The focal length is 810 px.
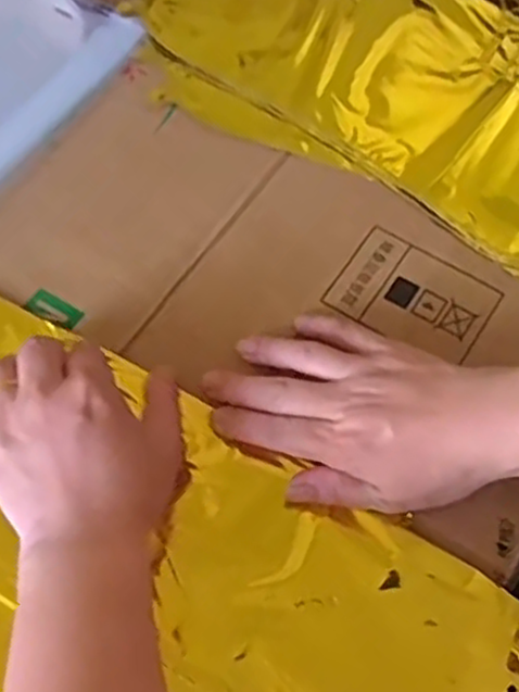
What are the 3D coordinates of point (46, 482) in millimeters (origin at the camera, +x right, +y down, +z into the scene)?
(-95, 62, 367)

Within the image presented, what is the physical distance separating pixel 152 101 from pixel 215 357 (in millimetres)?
196

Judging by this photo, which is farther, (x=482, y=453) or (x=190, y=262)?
(x=190, y=262)

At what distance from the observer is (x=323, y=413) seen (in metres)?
0.41

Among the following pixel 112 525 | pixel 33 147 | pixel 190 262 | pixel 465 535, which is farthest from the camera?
pixel 33 147

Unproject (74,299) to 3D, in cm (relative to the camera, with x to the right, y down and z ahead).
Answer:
(-10.5, -2.5, 48.5)

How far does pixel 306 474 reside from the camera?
0.41 meters

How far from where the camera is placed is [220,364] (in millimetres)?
458

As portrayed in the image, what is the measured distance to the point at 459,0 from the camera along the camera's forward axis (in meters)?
0.60

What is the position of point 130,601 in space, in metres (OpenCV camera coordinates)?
(-0.054, 0.108, 0.335)

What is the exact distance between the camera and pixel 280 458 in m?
0.43

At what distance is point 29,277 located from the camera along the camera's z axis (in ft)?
1.61

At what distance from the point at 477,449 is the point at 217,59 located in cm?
33.6

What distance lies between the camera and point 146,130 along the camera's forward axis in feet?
1.79

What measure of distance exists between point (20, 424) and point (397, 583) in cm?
19.7

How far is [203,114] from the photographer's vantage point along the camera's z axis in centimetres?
55.0

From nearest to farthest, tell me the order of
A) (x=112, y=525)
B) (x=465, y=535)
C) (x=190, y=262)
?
(x=112, y=525)
(x=465, y=535)
(x=190, y=262)

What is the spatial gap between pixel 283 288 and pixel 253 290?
18 millimetres

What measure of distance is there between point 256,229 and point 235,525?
0.19 m

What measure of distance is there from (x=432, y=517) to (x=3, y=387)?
0.22 m

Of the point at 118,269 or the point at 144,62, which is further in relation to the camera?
the point at 144,62

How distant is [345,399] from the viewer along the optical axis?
40.4 cm

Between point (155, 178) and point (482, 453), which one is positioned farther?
point (155, 178)
